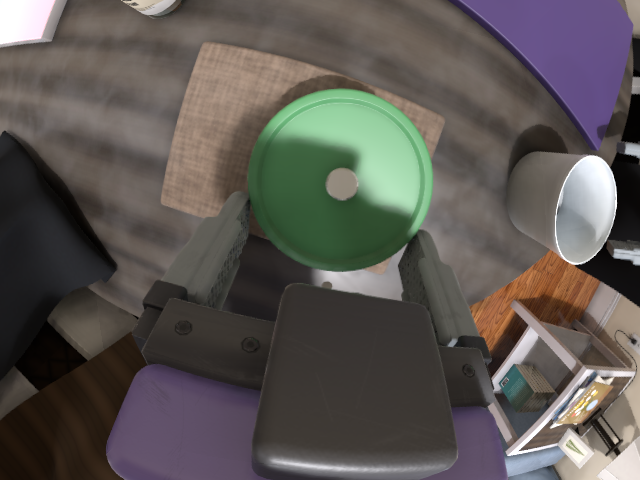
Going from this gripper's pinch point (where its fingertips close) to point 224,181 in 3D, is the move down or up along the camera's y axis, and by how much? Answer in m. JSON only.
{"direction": "up", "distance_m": 0.040}

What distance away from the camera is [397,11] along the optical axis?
0.174 metres

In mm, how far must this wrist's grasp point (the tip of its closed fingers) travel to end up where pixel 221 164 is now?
107

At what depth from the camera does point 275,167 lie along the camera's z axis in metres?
0.137

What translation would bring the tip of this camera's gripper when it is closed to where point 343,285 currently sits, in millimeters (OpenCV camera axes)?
(15, 45, 92)

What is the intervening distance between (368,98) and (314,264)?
8.9 centimetres

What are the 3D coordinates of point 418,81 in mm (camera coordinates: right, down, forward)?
(78, -125, 194)

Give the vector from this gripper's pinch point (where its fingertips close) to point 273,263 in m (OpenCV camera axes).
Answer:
(-0.045, 0.025, 0.086)

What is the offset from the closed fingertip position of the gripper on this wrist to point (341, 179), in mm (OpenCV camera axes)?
(5, -25, -21)

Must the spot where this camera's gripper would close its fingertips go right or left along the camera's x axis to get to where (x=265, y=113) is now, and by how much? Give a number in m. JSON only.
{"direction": "left", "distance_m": 0.045}

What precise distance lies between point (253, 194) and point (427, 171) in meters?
0.088

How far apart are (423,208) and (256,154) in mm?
88

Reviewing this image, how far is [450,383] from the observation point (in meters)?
0.065

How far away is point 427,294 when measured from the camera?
4.52 inches

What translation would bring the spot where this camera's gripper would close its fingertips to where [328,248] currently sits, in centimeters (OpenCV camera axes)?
(-0.1, 0.9, -0.7)

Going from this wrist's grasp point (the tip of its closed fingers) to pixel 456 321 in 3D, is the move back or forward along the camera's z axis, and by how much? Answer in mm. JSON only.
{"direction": "back", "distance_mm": 60}

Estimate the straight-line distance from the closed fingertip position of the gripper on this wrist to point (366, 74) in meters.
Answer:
0.131

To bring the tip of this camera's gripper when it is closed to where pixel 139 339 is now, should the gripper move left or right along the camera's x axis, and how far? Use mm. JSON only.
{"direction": "left", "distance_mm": 58}

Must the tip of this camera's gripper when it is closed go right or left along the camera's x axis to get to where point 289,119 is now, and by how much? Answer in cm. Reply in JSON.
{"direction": "left", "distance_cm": 2.0}

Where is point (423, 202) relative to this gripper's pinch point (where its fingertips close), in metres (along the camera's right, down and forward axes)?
(0.048, -0.015, -0.018)
